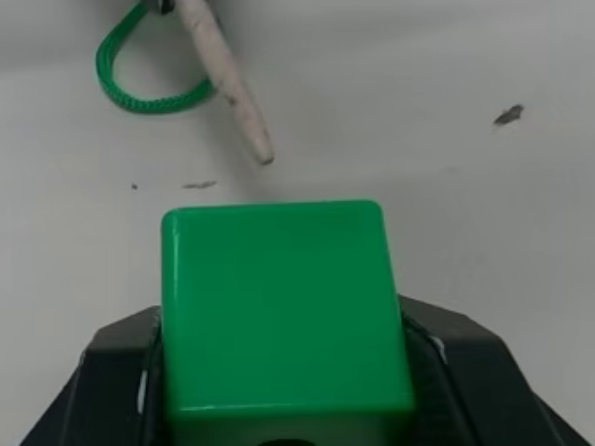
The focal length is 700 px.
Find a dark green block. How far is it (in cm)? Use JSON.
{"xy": [281, 322], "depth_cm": 7.9}
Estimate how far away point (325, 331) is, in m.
0.078
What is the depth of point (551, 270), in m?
0.106
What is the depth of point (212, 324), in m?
0.080
